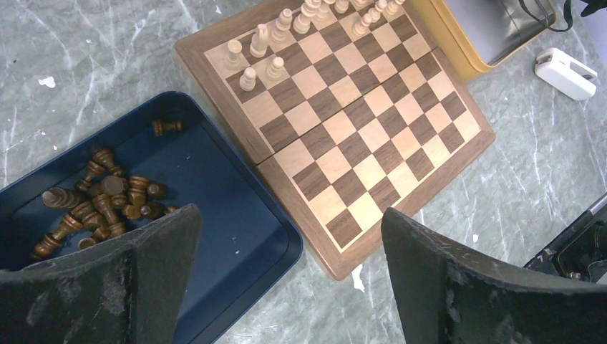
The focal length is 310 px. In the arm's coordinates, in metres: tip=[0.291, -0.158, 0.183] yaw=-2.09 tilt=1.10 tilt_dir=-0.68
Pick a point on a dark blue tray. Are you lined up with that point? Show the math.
Dark blue tray: pixel (249, 249)
Spot straight below the gripper: (245, 221)
Error right in the image ~ 0.005 m
Error up in the image ~ -0.027 m
Image right, in the arm's axes = (cos(yaw), sin(yaw)) = (cos(-2.09), sin(-2.09)) = (-0.496, -0.868)
Image up, in the arm's axes = (-sin(yaw), cos(yaw)) = (0.868, -0.496)
Move = error right * image right + error up * image up = 0.005 * (-0.496, -0.868) + (-0.027) * (0.868, -0.496) = (-0.026, 0.009) m
Target = tip + move = (0.291, -0.158) + (-0.026, 0.009) = (0.265, -0.149) m
Distance to move = sqrt((-0.026)**2 + 0.009**2) = 0.028 m
Lined up (within 0.02 m)? 0.028 >= 0.02, so no
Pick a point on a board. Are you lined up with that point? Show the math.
Board: pixel (365, 125)
Spot straight below the gripper: (245, 221)
Error right in the image ~ 0.126 m
Error up in the image ~ 0.109 m
Image right, in the arm's axes = (cos(yaw), sin(yaw)) = (cos(-2.09), sin(-2.09)) = (-0.496, -0.868)
Image up, in the arm's axes = (-sin(yaw), cos(yaw)) = (0.868, -0.496)
Move = error right * image right + error up * image up = 0.126 * (-0.496, -0.868) + 0.109 * (0.868, -0.496) = (0.032, -0.163) m
Target = tip + move = (0.291, -0.158) + (0.032, -0.163) = (0.323, -0.321) m
Distance to move = sqrt(0.032**2 + (-0.163)**2) = 0.166 m
Lined up (within 0.02 m)? 0.166 >= 0.02, so no
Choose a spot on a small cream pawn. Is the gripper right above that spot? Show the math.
Small cream pawn: pixel (247, 79)
Spot straight below the gripper: (245, 221)
Error right in the image ~ -0.010 m
Error up in the image ~ 0.131 m
Image right, in the arm's axes = (cos(yaw), sin(yaw)) = (cos(-2.09), sin(-2.09)) = (-0.496, -0.868)
Image up, in the arm's axes = (-sin(yaw), cos(yaw)) = (0.868, -0.496)
Move = error right * image right + error up * image up = -0.010 * (-0.496, -0.868) + 0.131 * (0.868, -0.496) = (0.119, -0.056) m
Target = tip + move = (0.291, -0.158) + (0.119, -0.056) = (0.410, -0.214) m
Distance to move = sqrt(0.119**2 + (-0.056)**2) = 0.132 m
Lined up (within 0.02 m)? 0.132 >= 0.02, so no
